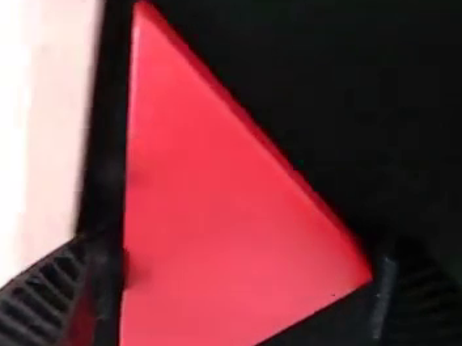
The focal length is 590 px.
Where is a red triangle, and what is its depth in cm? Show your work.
Pixel: (238, 252)
Edges: (126, 209), (335, 217)
Size in pixels = sqrt((335 - 126)^2 + (217 - 209)^2) = 209 px
Physical size: about 3.9 cm
Distance = focal length * physical size / size in pixels = 590 * 3.9 / 209 = 11.0 cm
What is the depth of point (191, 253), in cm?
11.6
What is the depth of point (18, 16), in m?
0.099
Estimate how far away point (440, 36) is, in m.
0.096
